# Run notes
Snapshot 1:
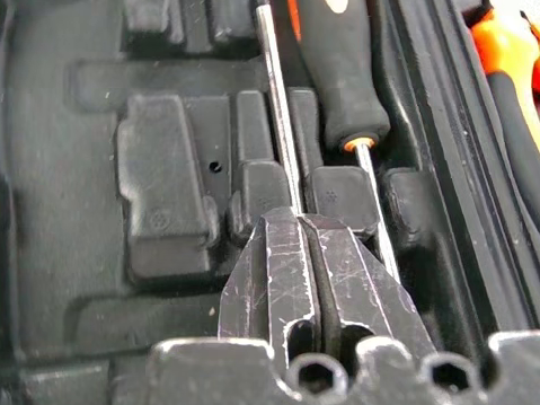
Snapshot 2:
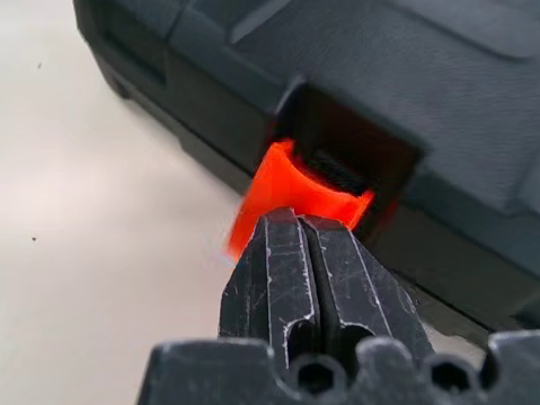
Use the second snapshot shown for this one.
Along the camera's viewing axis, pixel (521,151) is 0.11 metres out.
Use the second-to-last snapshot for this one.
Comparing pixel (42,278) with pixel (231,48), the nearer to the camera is pixel (42,278).
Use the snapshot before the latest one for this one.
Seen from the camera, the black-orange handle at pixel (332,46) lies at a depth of 0.14 metres.
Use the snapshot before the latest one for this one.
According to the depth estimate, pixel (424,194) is 0.12 metres from the camera.
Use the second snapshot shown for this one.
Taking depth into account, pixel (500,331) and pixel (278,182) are 0.07 metres apart.
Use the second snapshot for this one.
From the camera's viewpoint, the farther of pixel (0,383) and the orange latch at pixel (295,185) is pixel (0,383).
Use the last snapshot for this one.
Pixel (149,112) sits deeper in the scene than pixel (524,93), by 0.05 metres.
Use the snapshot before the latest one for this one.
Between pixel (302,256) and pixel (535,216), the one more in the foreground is pixel (302,256).
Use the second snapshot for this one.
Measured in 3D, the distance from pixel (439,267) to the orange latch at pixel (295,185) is 0.04 metres.
